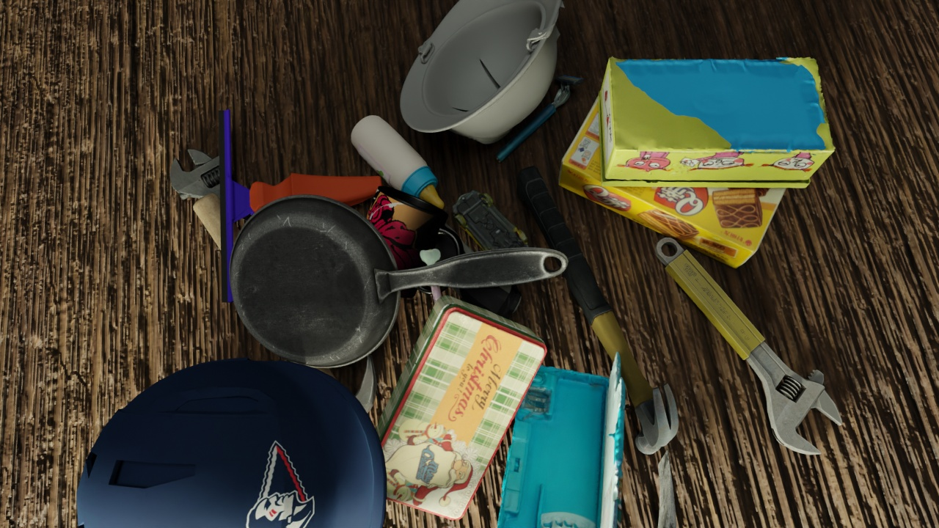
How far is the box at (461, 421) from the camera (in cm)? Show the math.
Edge pixels: (496, 314), (401, 504)
Physical size across the view ≈ 20.7 cm
Size in the image = √((496 - 401)² + (504 - 314)²) = 212 px
Focal length ≈ 670 px
Distance = focal length · physical size / size in the image = 670 · 20.7 / 212 = 65.4 cm
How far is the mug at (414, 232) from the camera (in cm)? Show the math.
Edge pixels: (372, 202), (449, 238)
Physical size across the view ≈ 9.3 cm
Size in the image = √((449 - 372)² + (238 - 202)²) = 85 px
Distance = focal length · physical size / size in the image = 670 · 9.3 / 85 = 73.3 cm
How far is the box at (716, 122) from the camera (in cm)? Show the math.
Edge pixels: (600, 122), (828, 122)
Physical size across the view ≈ 24.1 cm
Size in the image = 828 - 600 = 228 px
Distance = focal length · physical size / size in the image = 670 · 24.1 / 228 = 70.8 cm
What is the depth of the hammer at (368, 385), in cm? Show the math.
Edge pixels: (198, 198), (375, 394)
Physical size across the view ≈ 30.0 cm
Size in the image = √((375 - 198)² + (394 - 198)²) = 264 px
Distance = focal length · physical size / size in the image = 670 · 30.0 / 264 = 76.1 cm
